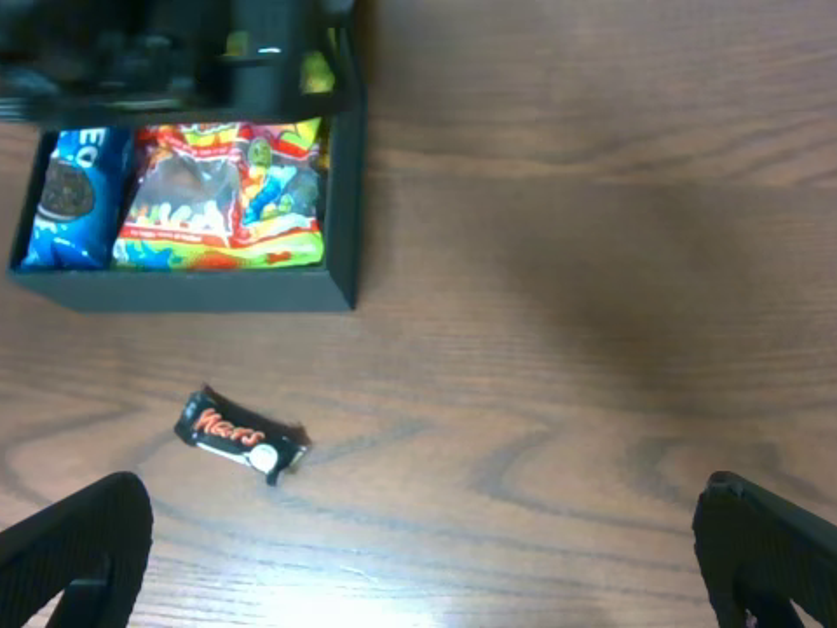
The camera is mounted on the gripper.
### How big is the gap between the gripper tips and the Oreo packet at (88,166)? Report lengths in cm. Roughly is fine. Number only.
34

